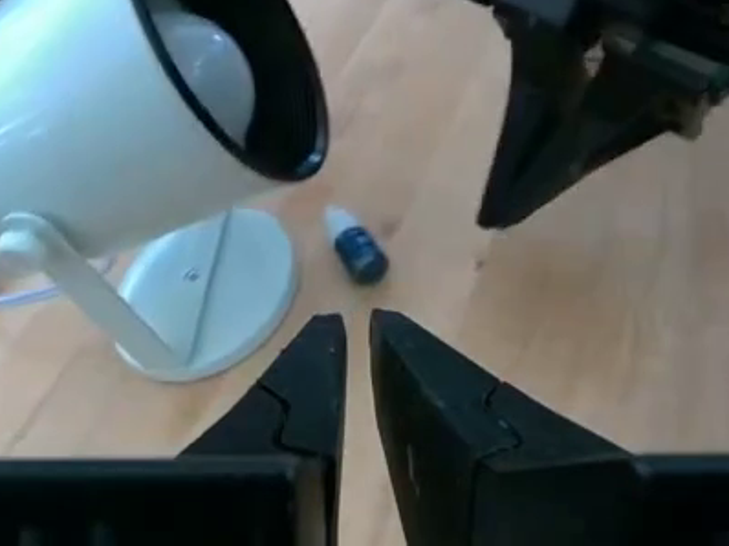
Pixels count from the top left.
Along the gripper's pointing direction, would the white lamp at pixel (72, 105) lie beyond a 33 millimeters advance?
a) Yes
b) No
a
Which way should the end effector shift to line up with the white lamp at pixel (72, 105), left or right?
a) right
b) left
b
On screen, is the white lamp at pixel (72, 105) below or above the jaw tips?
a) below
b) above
b
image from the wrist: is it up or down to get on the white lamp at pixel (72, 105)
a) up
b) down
a
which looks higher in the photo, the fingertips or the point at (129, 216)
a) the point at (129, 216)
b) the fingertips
a
